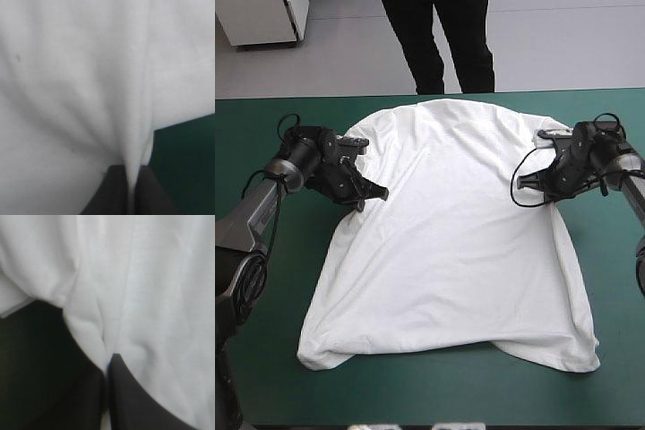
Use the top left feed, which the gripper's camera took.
How far away from the viewer does the white T-shirt near column 46, row 55 sit?
[A] 4.0 inches
[B] 13.2 inches
[C] 6.0 inches
[D] 8.9 inches
Answer:
[C]
How far away from the viewer does pixel column 132, row 27 sit?
[A] 2.2 inches
[B] 5.7 inches
[C] 3.5 inches
Answer:
[B]
How far away from the viewer does pixel column 186, row 153 sit?
[A] 6.1 inches
[B] 9.5 inches
Answer:
[A]
